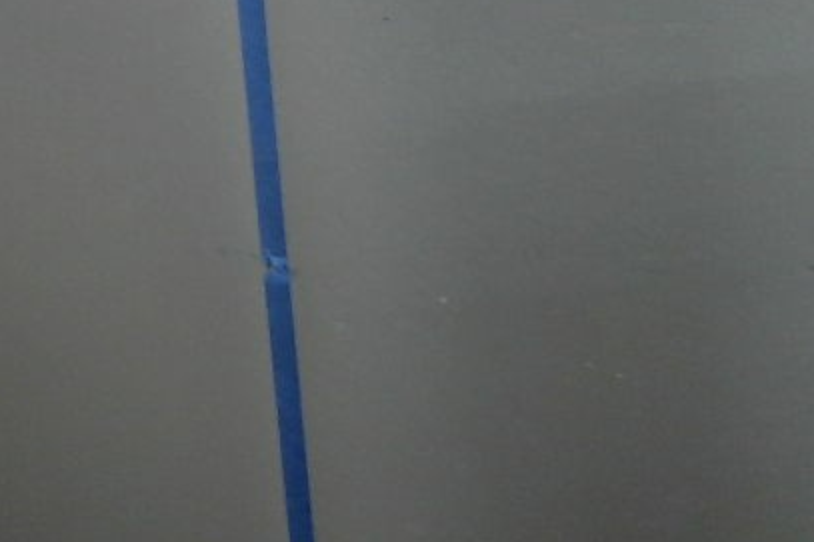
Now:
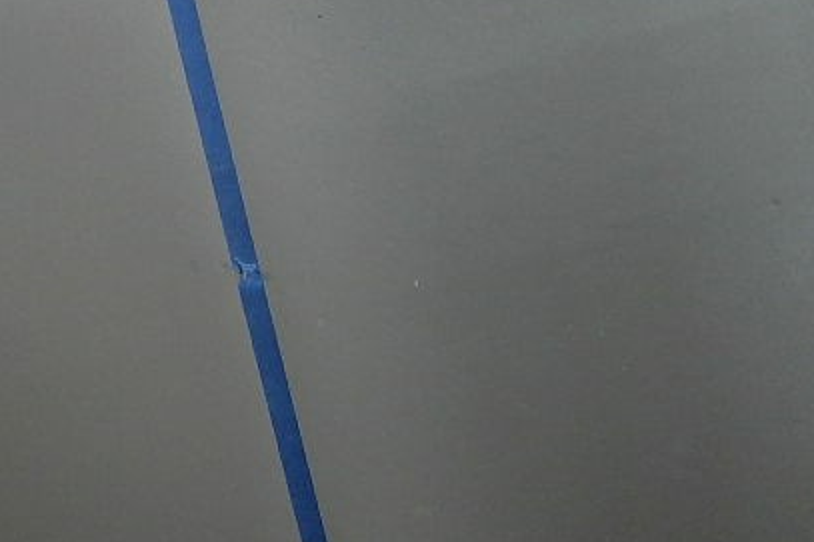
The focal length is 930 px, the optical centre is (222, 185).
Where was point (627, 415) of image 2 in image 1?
[632, 460]
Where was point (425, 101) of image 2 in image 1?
[478, 119]
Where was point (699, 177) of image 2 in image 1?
[740, 234]
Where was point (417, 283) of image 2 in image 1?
[443, 300]
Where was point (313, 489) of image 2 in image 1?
[308, 490]
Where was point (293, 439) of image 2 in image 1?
[296, 438]
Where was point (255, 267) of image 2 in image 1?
[283, 261]
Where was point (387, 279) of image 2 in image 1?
[413, 292]
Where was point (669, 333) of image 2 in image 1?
[686, 385]
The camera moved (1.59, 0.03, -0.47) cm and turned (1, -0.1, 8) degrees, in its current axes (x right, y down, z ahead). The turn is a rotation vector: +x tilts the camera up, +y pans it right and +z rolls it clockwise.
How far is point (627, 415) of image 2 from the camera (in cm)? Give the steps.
Same point in image 1: (632, 460)
Lens distortion: small
Corrected for the turn = (632, 460) rotated by (-1, 0.1, -8) degrees = (672, 418)
Parallax in x = 672 - 627 = 45 px
Pixels from centre = 672 - 222 = 450 px
Depth = (focal length * move right - pixels from centre * move ahead) / parallax = (930 * 1.59 - 450 * (-0.47)) / 45 = (1478.7 - (-211.5)) / 45 = 1690.2 / 45 = 37.6 cm
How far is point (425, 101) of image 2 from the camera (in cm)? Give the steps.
Same point in image 1: (478, 119)
Lens distortion: small
Corrected for the turn = (478, 119) rotated by (-1, 0.1, -8) degrees = (469, 100)
Parallax in x = 469 - 425 = 44 px
Pixels from centre = 469 - 222 = 247 px
Depth = (focal length * move right - pixels from centre * move ahead) / parallax = (930 * 1.59 - 247 * (-0.47)) / 44 = (1478.7 - (-116.09)) / 44 = 1594.79 / 44 = 36.2 cm
